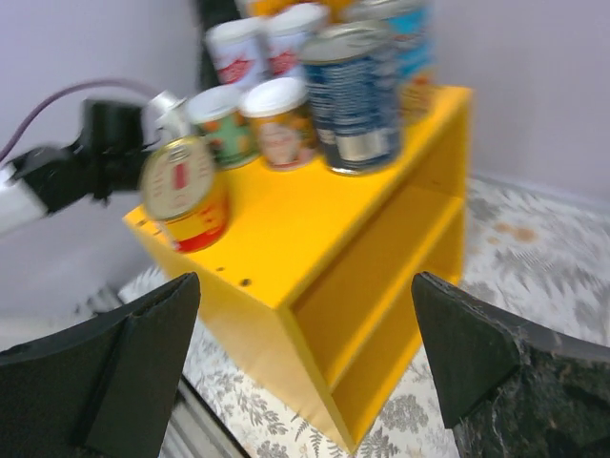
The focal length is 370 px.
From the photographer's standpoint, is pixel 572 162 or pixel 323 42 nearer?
pixel 323 42

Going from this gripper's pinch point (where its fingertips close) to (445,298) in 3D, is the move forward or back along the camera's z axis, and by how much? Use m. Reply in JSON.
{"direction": "back", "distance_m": 0.034}

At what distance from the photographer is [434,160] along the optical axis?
50.5cm

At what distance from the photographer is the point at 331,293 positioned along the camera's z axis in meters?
0.459

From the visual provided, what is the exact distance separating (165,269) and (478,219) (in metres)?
0.597

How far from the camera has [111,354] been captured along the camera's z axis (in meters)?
0.083

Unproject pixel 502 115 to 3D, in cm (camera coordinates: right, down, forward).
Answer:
(38.1, -23.0, 72.4)

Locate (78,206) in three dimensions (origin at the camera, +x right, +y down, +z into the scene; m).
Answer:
(-0.479, -0.056, 0.771)

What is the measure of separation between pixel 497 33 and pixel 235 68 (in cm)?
50.4

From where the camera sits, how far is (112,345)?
0.084 m

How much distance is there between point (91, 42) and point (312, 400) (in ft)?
2.377

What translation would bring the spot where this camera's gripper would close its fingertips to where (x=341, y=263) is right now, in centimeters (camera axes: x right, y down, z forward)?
(4.4, 2.1, 34.1)

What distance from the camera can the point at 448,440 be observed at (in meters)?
0.483

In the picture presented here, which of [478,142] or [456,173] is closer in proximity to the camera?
[456,173]

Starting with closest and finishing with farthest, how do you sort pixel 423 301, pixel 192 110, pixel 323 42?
pixel 423 301 < pixel 323 42 < pixel 192 110

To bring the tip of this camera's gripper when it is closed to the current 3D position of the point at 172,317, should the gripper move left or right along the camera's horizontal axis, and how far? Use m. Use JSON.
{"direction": "left", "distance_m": 0.043}

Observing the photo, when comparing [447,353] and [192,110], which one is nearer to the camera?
[447,353]

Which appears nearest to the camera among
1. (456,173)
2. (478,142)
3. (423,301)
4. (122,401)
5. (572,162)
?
(122,401)

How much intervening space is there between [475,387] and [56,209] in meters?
0.487

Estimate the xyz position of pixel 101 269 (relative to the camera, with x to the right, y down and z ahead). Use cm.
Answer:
(-47.9, 8.4, 85.8)

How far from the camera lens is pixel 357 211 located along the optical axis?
317mm

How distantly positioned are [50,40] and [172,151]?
1.520ft

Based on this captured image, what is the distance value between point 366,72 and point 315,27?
0.107m

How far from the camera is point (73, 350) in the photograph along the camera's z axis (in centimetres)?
7.3

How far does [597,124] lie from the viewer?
0.624 m

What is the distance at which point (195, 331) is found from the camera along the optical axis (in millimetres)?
713

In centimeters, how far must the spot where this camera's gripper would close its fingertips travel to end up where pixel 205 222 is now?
19.2
